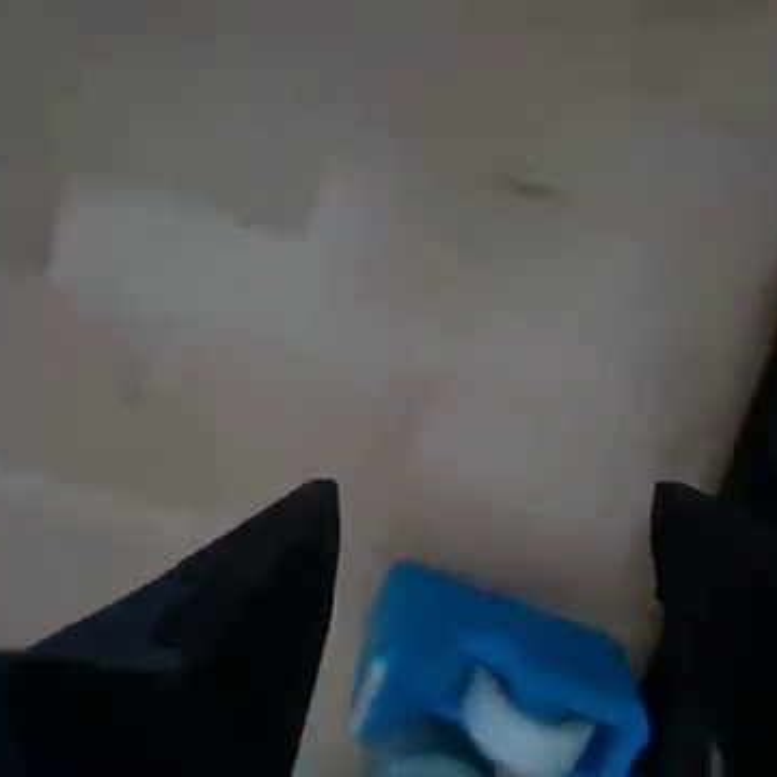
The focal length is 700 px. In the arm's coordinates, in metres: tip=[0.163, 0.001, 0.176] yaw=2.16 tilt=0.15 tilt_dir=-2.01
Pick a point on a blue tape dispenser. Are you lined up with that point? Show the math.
Blue tape dispenser: at (486, 691)
Where the gripper would land: (488, 337)
Error right in the picture ~ 0.003 m
Error up in the picture ~ -0.129 m
Picture right, in the arm's axes = (cos(yaw), sin(yaw)) = (cos(2.16), sin(2.16)) = (-0.556, 0.831)
Picture up, in the arm's axes = (-sin(yaw), cos(yaw)) = (-0.831, -0.556)
Move = error right * picture right + error up * picture up = 0.003 * (-0.556, 0.831) + (-0.129) * (-0.831, -0.556) = (0.106, 0.074) m
Target = tip + move = (0.163, 0.001) + (0.106, 0.074) = (0.269, 0.075) m
Distance to move = sqrt(0.106**2 + 0.074**2) = 0.129 m
Lined up (within 0.02 m)? 0.129 >= 0.02, so no
